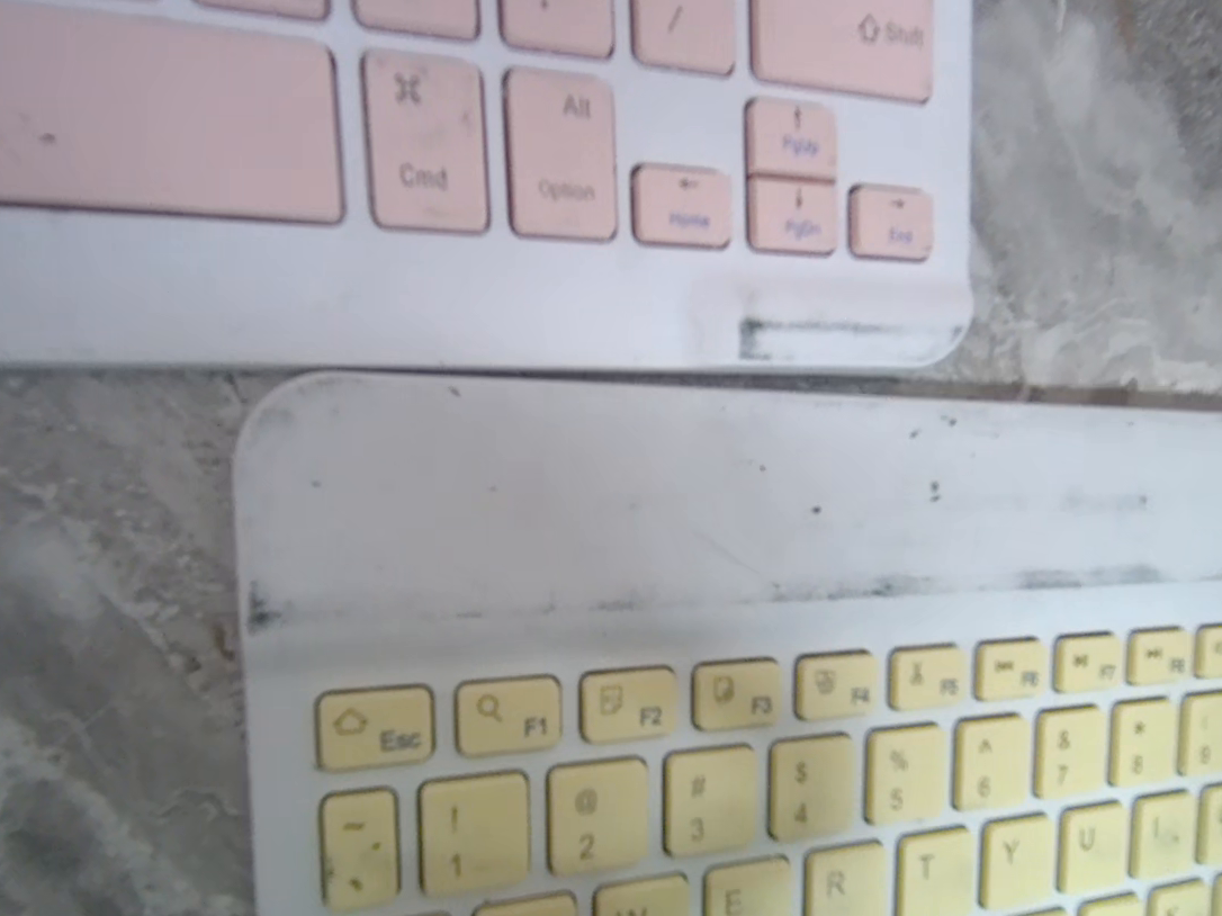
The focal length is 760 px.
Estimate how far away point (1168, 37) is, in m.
0.127
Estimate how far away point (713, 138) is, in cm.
10.0
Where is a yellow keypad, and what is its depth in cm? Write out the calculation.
Position in the image: (625, 699)
Endpoints: (579, 709), (678, 701)
Apparent size = √((678 - 579)² + (709 - 701)²) = 99 px
Real size ≈ 1.3 cm
Distance from the camera = focal length × real size / apparent size = 760 × 1.3 / 99 = 10.0 cm
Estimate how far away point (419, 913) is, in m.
0.093
